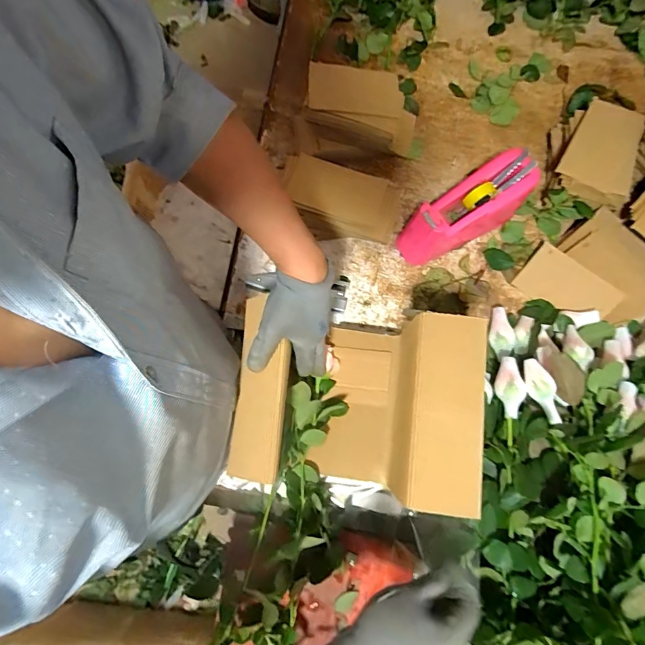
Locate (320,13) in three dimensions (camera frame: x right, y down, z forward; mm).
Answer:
(-4, -547, 729)

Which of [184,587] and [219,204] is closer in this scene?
[219,204]

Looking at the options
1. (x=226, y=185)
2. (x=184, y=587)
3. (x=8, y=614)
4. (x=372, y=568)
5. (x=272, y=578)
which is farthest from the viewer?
(x=184, y=587)

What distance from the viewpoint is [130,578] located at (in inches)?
50.49

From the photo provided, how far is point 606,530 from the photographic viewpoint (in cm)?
47.0

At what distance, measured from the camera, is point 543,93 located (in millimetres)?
720

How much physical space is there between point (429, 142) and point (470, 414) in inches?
18.95

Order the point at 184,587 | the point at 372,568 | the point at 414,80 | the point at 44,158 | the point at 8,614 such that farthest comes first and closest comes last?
the point at 184,587
the point at 414,80
the point at 372,568
the point at 44,158
the point at 8,614

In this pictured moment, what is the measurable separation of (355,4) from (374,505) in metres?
0.806

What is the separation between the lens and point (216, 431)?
1.328 ft

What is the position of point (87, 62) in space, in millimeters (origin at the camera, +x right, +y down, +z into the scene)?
(-158, -175, 277)

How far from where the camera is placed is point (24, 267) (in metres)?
0.192

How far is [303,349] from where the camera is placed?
47.1cm

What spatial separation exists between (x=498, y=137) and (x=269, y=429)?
0.610m

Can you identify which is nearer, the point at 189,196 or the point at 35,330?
the point at 35,330

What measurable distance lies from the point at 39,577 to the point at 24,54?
0.919 ft

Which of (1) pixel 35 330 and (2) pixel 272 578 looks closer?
(1) pixel 35 330

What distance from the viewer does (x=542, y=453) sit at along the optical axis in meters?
0.532

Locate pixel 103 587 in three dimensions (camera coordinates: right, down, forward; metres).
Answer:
(-0.683, 0.825, 1.285)

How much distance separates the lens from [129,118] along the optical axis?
0.314 m

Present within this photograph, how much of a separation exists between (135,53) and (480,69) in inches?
25.05

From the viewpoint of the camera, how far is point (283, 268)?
0.412 meters

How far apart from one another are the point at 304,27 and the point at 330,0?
6.2 centimetres
